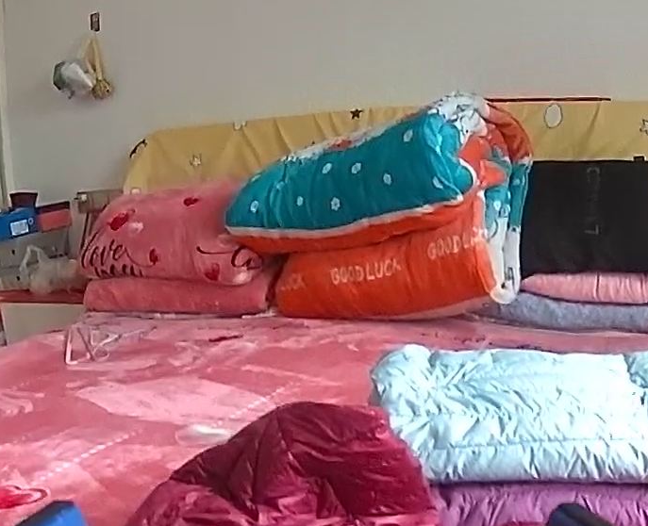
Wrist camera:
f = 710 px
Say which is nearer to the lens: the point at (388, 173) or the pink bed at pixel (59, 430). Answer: the pink bed at pixel (59, 430)
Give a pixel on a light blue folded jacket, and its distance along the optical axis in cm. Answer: (558, 412), 68cm
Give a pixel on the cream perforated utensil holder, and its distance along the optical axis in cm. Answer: I can't see the cream perforated utensil holder here.
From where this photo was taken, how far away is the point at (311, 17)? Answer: 212cm
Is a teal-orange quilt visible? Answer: yes
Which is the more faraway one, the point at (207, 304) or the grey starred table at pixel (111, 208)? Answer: I can't tell, because I don't see any grey starred table.
